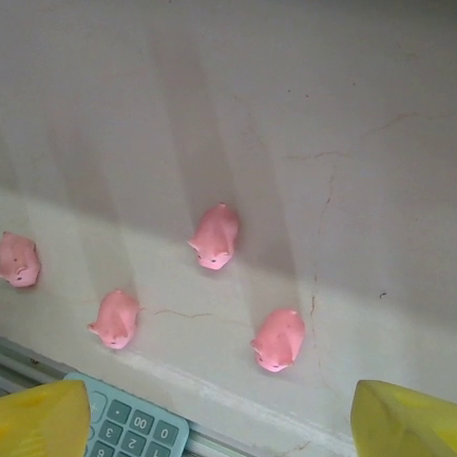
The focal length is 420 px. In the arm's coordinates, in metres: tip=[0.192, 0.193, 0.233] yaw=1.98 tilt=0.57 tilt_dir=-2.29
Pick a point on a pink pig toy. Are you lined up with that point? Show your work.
Pink pig toy: at (277, 345)
Going straight down, the gripper lands at: (294, 313)
Gap right in the image ≈ -0.011 m
Gap up in the image ≈ -0.021 m
Image right, in the arm's axes = (cos(yaw), sin(yaw)) = (cos(1.98), sin(1.98)) = (-0.398, 0.917)
Image up, in the arm's axes = (-sin(yaw), cos(yaw)) = (-0.917, -0.398)
Move = gap right · image right + gap up · image up = -0.011 · (-0.398, 0.917) + (-0.021) · (-0.917, -0.398) = (0.024, -0.002) m
Target = tip + move = (0.192, 0.193) + (0.024, -0.002) = (0.216, 0.191) m
Length of the move = √(0.024² + (-0.002)²) = 0.024 m
Lined up (within 0.02 m)? 0.024 ≥ 0.02, so no
